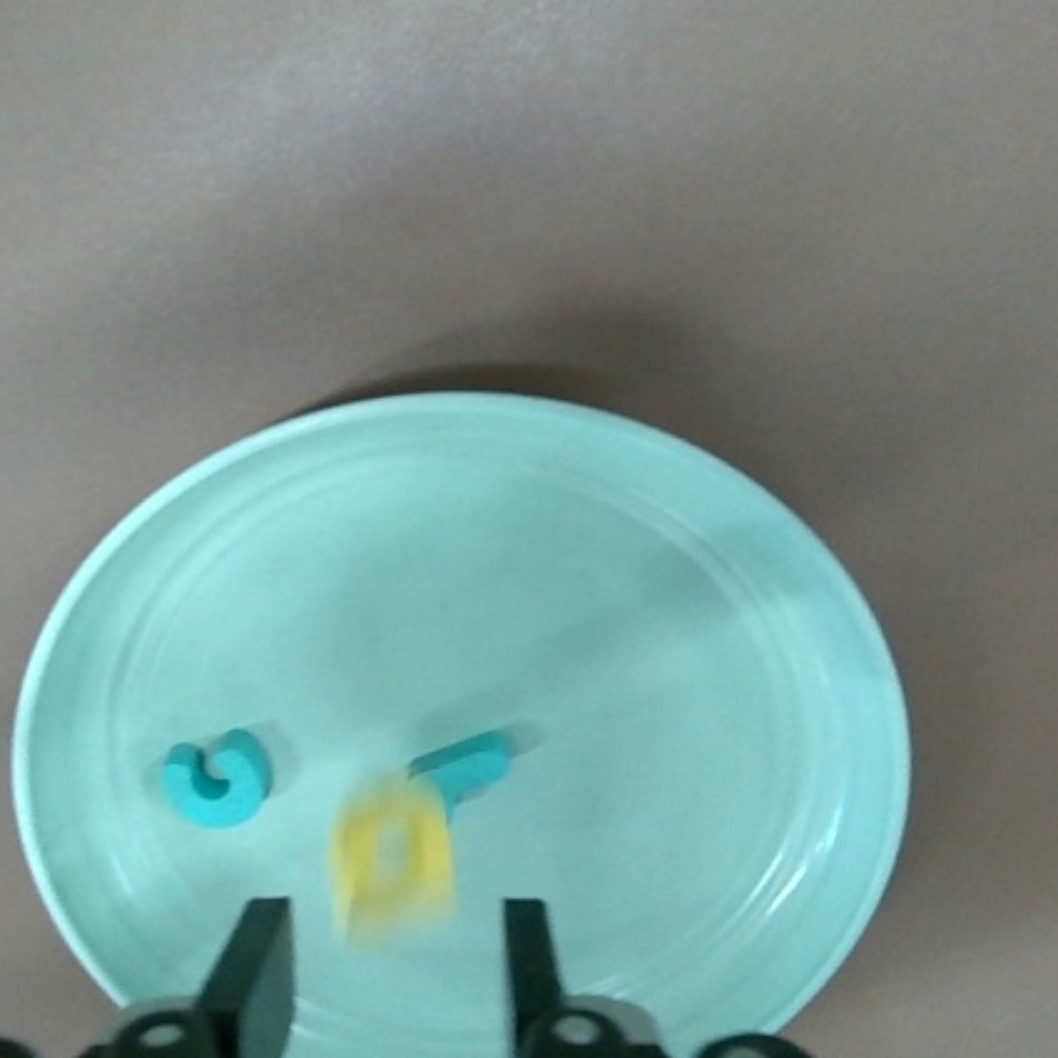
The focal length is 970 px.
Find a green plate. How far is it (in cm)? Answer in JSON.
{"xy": [698, 606], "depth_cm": 21.3}
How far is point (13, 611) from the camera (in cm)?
22.3
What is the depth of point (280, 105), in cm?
18.2
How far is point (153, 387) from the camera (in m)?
0.203
